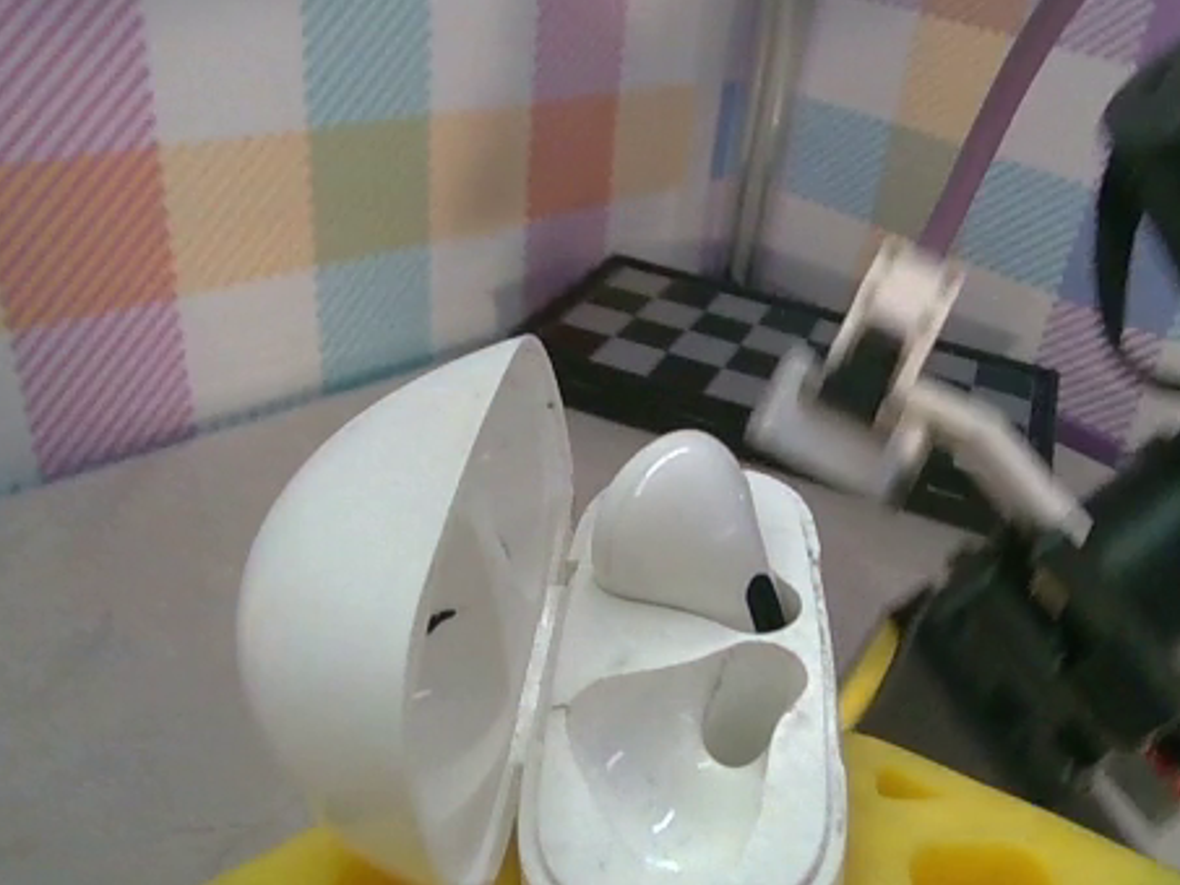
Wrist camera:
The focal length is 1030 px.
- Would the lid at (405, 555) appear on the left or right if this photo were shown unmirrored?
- left
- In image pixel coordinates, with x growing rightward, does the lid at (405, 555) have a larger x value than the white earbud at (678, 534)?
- no
